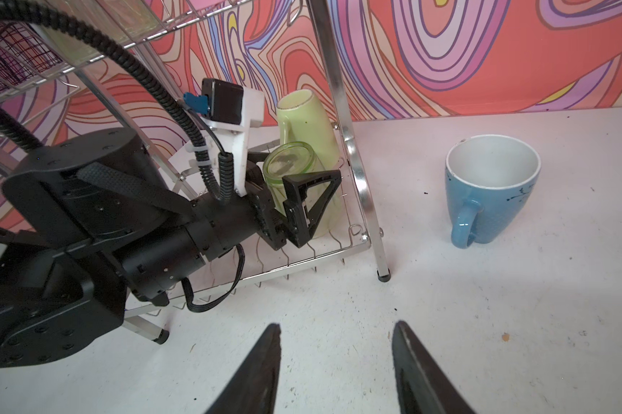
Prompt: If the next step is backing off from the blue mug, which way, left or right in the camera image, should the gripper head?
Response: Left.

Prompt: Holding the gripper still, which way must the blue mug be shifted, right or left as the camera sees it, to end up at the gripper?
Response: Left.

